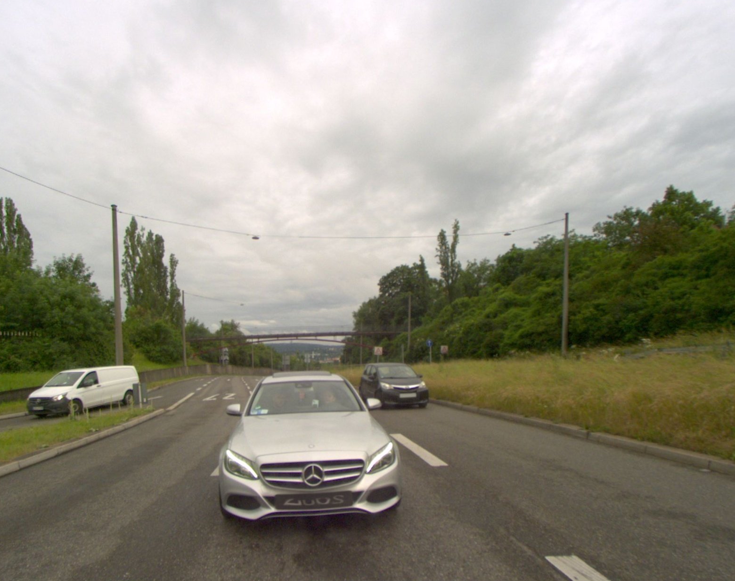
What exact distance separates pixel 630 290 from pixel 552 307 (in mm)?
9365

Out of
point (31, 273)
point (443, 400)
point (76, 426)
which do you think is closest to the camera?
point (76, 426)

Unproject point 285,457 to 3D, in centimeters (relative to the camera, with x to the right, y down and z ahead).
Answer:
(-76, 150, 363)

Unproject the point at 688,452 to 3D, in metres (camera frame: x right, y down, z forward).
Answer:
(4.60, 2.40, 6.53)

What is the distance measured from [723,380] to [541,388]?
4.07m

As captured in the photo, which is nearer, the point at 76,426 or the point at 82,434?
the point at 82,434

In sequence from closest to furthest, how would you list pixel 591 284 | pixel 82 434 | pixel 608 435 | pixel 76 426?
pixel 608 435 → pixel 82 434 → pixel 76 426 → pixel 591 284

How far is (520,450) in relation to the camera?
304 inches

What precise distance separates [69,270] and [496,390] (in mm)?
33797

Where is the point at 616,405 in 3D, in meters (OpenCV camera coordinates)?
(4.50, 2.16, 8.25)

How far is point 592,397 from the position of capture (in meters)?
9.02

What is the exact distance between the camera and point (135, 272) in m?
66.2

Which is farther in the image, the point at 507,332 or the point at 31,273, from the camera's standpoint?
the point at 507,332

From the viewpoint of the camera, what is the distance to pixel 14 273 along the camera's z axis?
29.0 m

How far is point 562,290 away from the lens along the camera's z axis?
140 feet

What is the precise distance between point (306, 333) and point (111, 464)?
68.5m

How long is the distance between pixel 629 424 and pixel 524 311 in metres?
39.7

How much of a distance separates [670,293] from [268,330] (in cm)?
5728

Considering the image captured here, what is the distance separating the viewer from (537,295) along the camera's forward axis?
44.0 m

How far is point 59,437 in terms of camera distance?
8.89 meters

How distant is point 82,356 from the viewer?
27.3 m

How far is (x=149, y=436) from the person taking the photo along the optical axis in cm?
987
